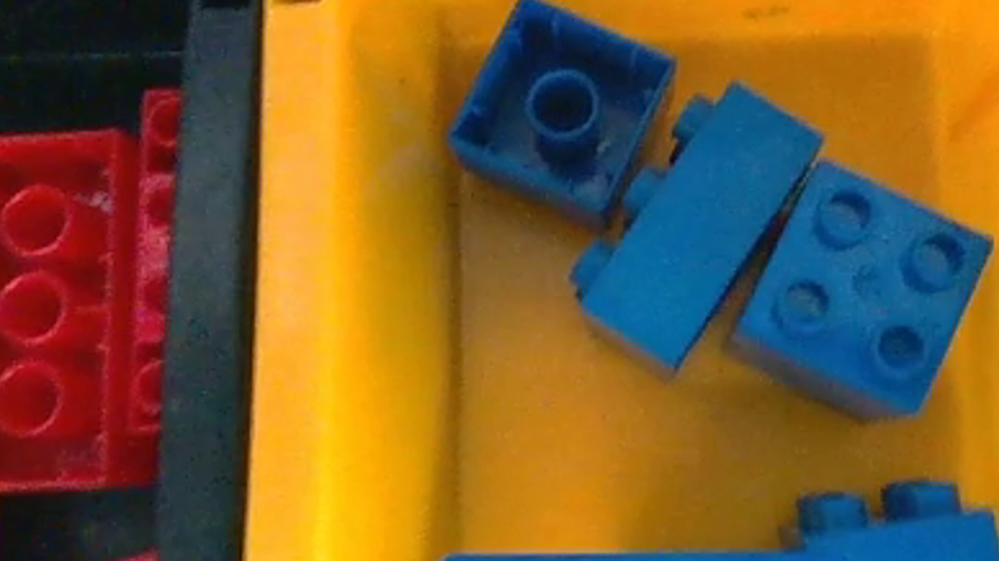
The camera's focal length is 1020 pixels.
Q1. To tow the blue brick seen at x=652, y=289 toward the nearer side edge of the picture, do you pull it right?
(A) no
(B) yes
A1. B

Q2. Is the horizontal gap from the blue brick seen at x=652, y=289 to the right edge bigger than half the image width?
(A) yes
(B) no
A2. B

